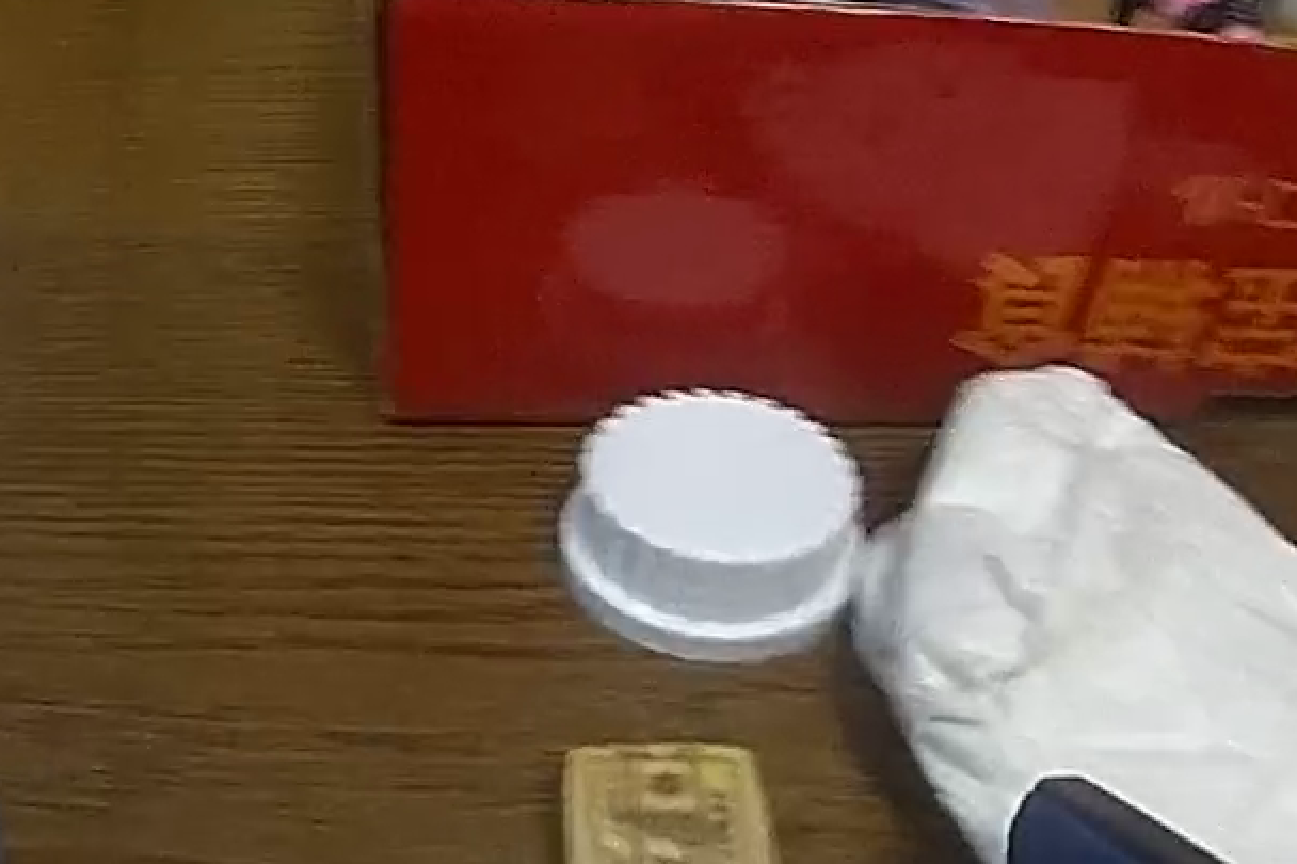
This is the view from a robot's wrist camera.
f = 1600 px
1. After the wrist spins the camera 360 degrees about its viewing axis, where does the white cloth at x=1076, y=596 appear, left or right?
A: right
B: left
A
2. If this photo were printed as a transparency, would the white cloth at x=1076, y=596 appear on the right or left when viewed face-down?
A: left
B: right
A
